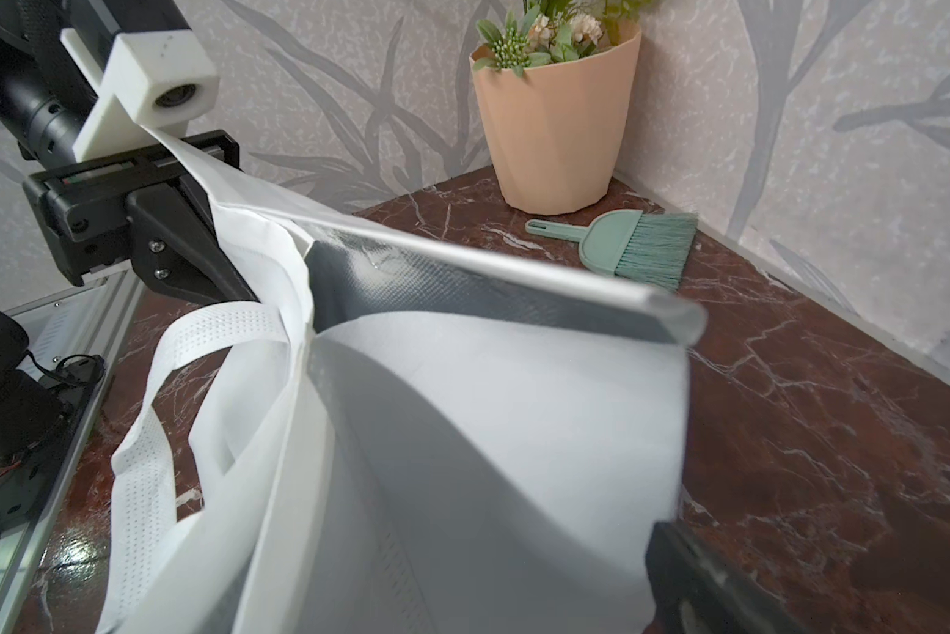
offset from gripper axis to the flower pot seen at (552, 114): Right 0.103 m; up 0.058 m
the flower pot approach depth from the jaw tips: 0.434 m
